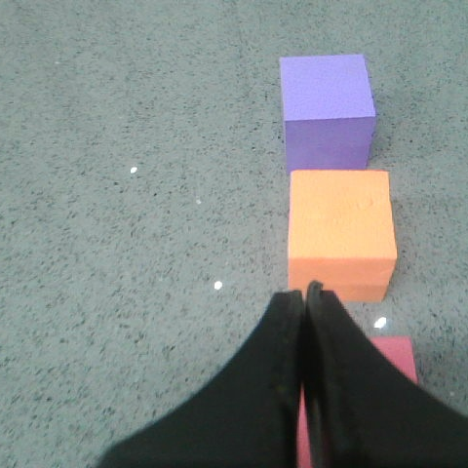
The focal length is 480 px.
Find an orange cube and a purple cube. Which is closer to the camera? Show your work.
Orange cube: at (342, 236), depth ≈ 26.2 cm
Purple cube: at (329, 112), depth ≈ 31.2 cm
Comparison: 26.2 < 31.2
Closer to the camera: orange cube
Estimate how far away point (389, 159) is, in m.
0.370
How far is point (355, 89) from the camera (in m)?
0.324
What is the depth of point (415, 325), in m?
0.300
